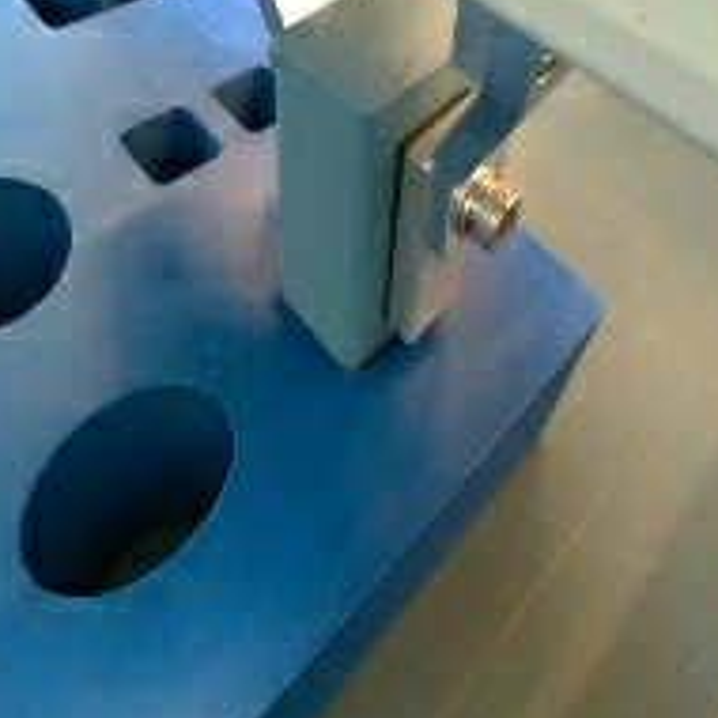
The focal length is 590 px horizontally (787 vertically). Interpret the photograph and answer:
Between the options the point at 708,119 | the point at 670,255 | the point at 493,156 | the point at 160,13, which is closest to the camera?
the point at 708,119

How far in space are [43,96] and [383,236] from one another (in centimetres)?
13.1

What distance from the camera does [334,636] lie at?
0.394 ft

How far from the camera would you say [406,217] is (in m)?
0.122

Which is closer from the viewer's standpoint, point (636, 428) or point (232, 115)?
point (232, 115)

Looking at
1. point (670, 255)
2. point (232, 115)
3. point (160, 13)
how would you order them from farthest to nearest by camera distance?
1. point (670, 255)
2. point (160, 13)
3. point (232, 115)

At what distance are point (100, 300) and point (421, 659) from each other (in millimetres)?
114

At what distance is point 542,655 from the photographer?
0.174m

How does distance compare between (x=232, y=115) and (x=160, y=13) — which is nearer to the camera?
(x=232, y=115)

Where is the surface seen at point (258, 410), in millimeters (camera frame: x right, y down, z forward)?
(-24, 9, 139)

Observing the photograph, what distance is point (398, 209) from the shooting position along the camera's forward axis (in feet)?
0.406

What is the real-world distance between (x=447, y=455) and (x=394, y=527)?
2.0 centimetres

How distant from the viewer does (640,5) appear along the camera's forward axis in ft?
0.210

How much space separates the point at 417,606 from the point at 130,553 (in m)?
0.084

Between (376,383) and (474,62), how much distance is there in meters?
0.063

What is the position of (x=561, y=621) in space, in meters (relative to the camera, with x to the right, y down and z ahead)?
(0.061, 0.060, 0.180)

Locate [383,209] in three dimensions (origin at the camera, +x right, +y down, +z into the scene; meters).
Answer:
(0.005, -0.023, 0.122)

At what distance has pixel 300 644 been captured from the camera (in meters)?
0.115

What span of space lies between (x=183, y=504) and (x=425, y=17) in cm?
11.4

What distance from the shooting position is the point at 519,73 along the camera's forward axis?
10.2cm

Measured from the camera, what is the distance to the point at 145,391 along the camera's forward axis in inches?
5.29

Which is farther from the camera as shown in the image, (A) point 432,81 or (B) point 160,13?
(B) point 160,13

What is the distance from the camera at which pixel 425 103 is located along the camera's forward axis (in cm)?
11.5
